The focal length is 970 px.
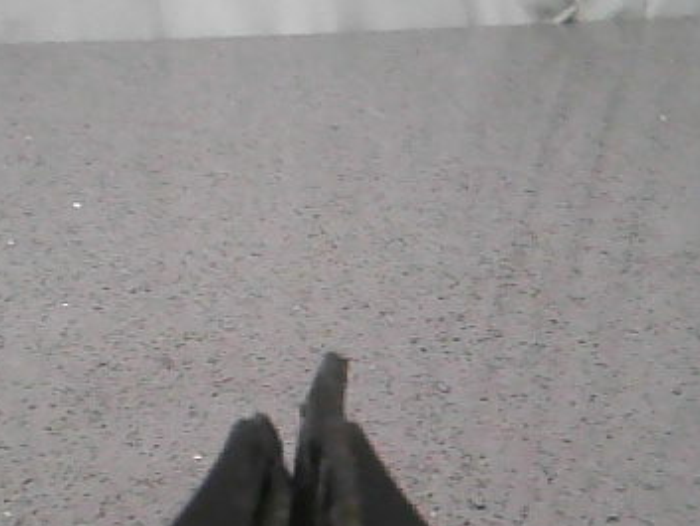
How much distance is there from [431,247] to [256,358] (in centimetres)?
12.9

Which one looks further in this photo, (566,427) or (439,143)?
(439,143)

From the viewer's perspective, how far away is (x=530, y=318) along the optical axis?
1.509 ft

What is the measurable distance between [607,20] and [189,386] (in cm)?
56.2

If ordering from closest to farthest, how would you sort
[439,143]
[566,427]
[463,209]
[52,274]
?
[566,427], [52,274], [463,209], [439,143]

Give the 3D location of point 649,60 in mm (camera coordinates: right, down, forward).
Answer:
(226, -153, 750)

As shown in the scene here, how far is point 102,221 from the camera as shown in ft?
1.754

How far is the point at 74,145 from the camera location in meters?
0.615

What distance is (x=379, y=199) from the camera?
22.05 inches

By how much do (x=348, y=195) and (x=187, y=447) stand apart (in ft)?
0.729

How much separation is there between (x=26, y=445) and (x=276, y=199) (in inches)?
8.88

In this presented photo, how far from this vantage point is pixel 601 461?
37.9 cm

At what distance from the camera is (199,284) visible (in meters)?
0.481

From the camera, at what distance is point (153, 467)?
0.372 metres

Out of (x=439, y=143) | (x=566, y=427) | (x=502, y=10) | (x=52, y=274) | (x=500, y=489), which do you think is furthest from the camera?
(x=502, y=10)

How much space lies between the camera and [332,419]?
0.114 metres

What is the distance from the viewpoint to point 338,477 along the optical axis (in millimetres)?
98

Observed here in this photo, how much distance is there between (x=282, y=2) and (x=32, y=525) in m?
0.543

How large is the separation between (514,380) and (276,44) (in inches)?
17.37

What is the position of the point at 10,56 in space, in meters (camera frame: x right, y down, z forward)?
(-0.265, -0.161, 0.752)

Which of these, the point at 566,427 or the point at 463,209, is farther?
the point at 463,209

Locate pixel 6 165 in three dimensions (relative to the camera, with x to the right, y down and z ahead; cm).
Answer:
(-21.1, -6.0, 59.1)

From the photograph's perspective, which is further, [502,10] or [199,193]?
[502,10]
